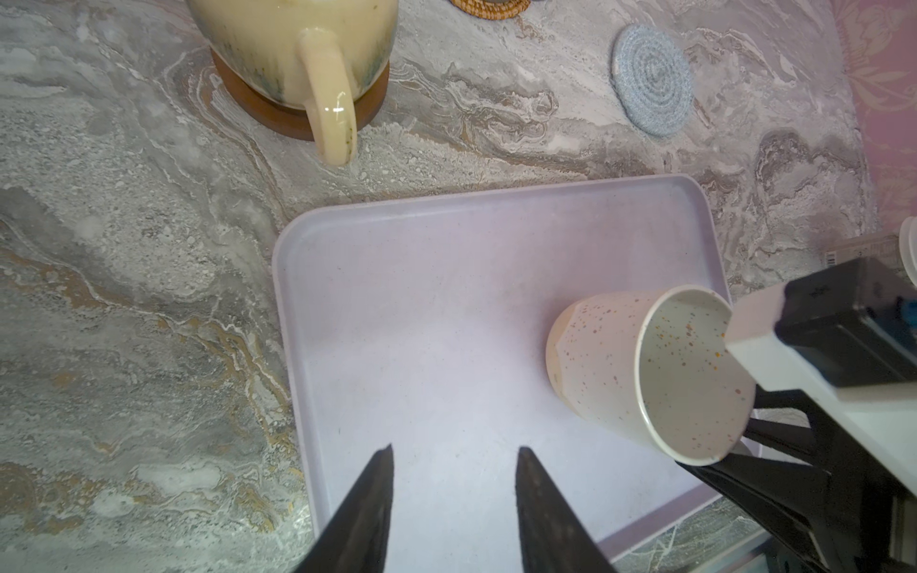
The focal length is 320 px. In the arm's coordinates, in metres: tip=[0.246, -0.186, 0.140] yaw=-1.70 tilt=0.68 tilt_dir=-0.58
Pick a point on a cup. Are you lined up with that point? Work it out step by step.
Cup: at (638, 333)
Where the gripper would land if lowered vertically: (392, 388)
Error right in the picture ≈ 0.115 m
Error up in the picture ≈ 0.034 m
Picture right, in the arm's axes = (cos(yaw), sin(yaw)) = (cos(-1.70), sin(-1.70)) = (-0.129, -0.992)
Picture up, in the arm's axes = (-sin(yaw), cos(yaw)) = (0.992, -0.129)
Move = error right · picture right + error up · picture up = 0.115 · (-0.129, -0.992) + 0.034 · (0.992, -0.129) = (0.019, -0.118) m
New position = tip + move = (0.246, -0.186) + (0.019, -0.118) = (0.265, -0.304) m
Distance to move = √(0.019² + (-0.118)²) = 0.120 m
Lined up (within 0.02 m)? 0.120 ≥ 0.02, so no
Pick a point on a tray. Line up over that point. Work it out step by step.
Tray: at (425, 291)
Where the gripper would land if lowered vertically: (392, 388)
Error right in the picture ≈ 0.021 m
Error up in the picture ≈ 0.060 m
Picture right, in the arm's axes = (cos(yaw), sin(yaw)) = (cos(-1.70), sin(-1.70)) = (-0.129, -0.992)
Picture up, in the arm's axes = (-sin(yaw), cos(yaw)) = (0.992, -0.129)
Move = error right · picture right + error up · picture up = 0.021 · (-0.129, -0.992) + 0.060 · (0.992, -0.129) = (0.057, -0.029) m
New position = tip + move = (0.246, -0.186) + (0.057, -0.029) = (0.303, -0.215) m
Distance to move = √(0.057² + (-0.029)²) = 0.064 m
Already lined up (within 0.02 m)? 0.064 ≥ 0.02, so no
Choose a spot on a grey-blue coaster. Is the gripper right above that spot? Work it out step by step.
Grey-blue coaster: at (651, 72)
Where the gripper would land if lowered vertically: (392, 388)
Error right in the picture ≈ 0.248 m
Error up in the picture ≈ 0.271 m
Picture right, in the arm's axes = (cos(yaw), sin(yaw)) = (cos(-1.70), sin(-1.70)) = (-0.129, -0.992)
Picture up, in the arm's axes = (-sin(yaw), cos(yaw)) = (0.992, -0.129)
Move = error right · picture right + error up · picture up = 0.248 · (-0.129, -0.992) + 0.271 · (0.992, -0.129) = (0.237, -0.281) m
New position = tip + move = (0.246, -0.186) + (0.237, -0.281) = (0.483, -0.467) m
Distance to move = √(0.237² + (-0.281)²) = 0.368 m
Lined up (within 0.02 m)? 0.368 ≥ 0.02, so no
